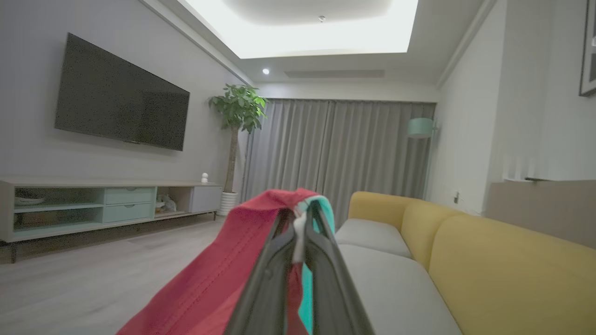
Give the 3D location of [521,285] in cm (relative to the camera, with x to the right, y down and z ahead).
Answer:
(54.9, 24.5, 53.9)

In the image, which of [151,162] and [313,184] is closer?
[151,162]

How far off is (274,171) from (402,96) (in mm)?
2273

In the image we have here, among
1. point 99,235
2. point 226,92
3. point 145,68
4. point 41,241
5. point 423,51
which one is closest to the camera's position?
point 41,241

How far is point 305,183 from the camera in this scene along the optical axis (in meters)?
3.701

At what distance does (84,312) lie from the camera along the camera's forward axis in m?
1.024

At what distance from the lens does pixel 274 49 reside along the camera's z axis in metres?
2.971

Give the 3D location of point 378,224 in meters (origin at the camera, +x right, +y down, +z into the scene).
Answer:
(0.840, 0.400, 2.411)

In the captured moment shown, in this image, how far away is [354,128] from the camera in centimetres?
353.0

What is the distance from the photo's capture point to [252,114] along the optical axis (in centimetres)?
326.7

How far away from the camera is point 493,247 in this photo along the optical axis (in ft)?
2.424

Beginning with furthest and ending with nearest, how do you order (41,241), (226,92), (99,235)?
(226,92) → (99,235) → (41,241)

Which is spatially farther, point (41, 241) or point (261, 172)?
point (261, 172)

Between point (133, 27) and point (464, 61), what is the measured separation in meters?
3.164

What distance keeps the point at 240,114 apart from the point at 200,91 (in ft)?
1.869

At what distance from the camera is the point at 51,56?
1552 millimetres

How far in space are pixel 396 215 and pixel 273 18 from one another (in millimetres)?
2511

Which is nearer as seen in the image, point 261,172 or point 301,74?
point 301,74

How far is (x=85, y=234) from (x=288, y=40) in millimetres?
2901

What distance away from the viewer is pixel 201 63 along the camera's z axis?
2.892m

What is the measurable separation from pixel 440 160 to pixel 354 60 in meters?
1.650

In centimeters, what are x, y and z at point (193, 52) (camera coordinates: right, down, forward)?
(-127.3, -162.1, 275.4)

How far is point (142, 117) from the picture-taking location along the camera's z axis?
2188 mm
